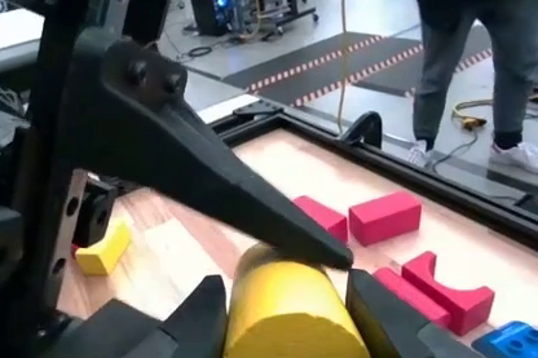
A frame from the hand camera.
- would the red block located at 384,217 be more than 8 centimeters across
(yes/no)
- no
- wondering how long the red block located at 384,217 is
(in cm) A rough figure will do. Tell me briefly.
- Looks like 7 centimeters.
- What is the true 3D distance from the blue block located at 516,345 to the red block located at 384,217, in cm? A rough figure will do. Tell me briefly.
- It's about 15 centimeters.
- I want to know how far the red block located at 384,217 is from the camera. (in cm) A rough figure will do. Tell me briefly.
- The depth is 39 centimeters.
